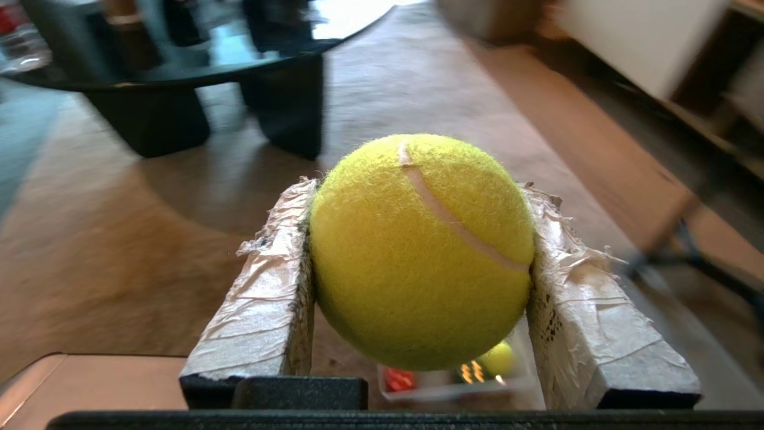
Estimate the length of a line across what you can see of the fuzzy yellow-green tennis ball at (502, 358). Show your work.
True size ≈ 5.9 cm
Endpoints: (487, 370), (512, 352)
Size in the image = sqrt((512 - 487)^2 + (370 - 352)^2) = 31 px
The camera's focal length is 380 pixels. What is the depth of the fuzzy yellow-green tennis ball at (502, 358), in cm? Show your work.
Depth = focal length * true size / size in the image = 380 * 5.9 / 31 = 72.3 cm
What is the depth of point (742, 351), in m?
0.787
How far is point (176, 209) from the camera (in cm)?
101.7
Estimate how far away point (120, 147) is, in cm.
118.5
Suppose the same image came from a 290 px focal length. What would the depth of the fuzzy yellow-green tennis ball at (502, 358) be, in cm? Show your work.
Depth = focal length * true size / size in the image = 290 * 5.9 / 31 = 55.2 cm
